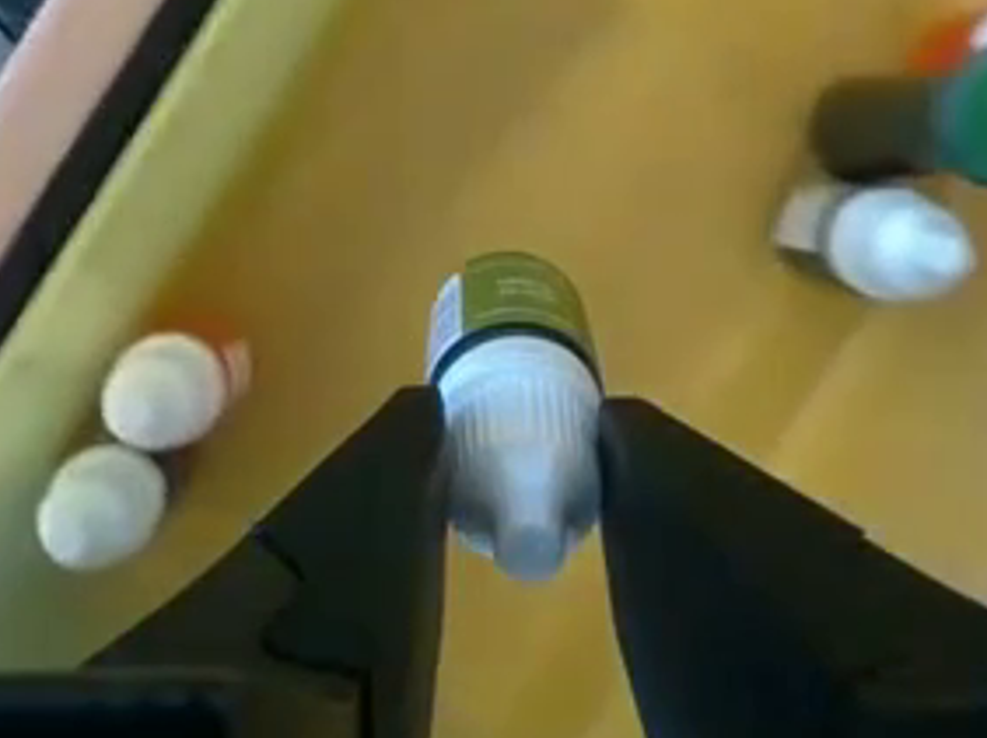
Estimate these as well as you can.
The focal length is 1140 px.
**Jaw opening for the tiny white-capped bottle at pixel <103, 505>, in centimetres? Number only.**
1.8

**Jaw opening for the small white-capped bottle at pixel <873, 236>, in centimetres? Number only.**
1.8

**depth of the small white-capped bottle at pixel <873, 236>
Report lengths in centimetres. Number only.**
17.4

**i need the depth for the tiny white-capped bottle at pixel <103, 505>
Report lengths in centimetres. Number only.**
16.8

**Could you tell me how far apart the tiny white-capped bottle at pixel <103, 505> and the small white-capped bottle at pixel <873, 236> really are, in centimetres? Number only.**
12.3

